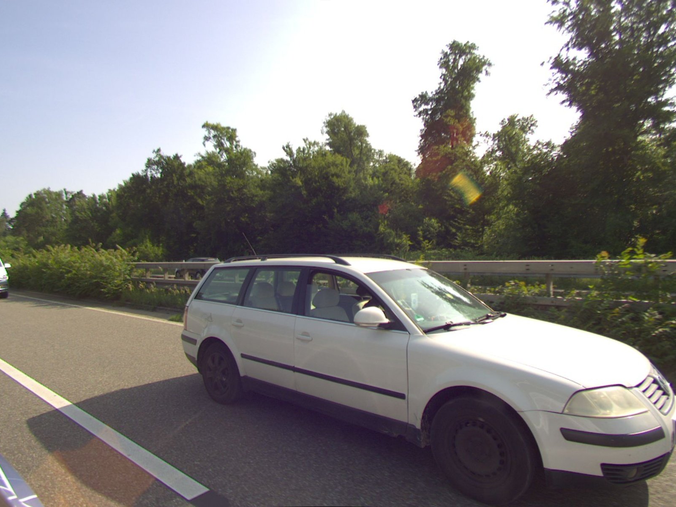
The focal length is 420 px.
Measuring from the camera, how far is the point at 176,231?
59.8 m

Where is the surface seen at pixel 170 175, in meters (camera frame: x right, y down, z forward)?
(-23.82, -10.84, 59.36)

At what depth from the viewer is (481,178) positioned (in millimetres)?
41419

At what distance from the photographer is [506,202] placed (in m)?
41.5

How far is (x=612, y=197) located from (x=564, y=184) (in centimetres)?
409

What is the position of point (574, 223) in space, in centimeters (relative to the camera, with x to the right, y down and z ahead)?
(1753, -217, 3172)

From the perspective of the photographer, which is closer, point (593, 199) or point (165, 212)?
point (593, 199)

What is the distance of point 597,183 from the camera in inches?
1179

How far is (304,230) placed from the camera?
152 feet

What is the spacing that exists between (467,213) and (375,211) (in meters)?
10.3

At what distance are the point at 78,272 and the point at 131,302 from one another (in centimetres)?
471

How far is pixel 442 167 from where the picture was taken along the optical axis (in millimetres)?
47877

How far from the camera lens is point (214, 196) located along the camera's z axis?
5202 cm

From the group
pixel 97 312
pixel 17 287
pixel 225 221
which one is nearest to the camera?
pixel 97 312

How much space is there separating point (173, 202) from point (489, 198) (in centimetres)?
4185

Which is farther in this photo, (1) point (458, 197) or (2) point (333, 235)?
(2) point (333, 235)

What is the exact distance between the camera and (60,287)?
16644 mm

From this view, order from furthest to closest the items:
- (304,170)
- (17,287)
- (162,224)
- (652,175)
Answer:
1. (162,224)
2. (304,170)
3. (652,175)
4. (17,287)

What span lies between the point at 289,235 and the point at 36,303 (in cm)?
3148

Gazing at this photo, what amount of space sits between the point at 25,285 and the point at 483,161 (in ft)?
122

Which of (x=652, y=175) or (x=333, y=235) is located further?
(x=333, y=235)

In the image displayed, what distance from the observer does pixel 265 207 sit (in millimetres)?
54634

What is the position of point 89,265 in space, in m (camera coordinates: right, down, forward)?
(-9.86, 0.48, 16.47)
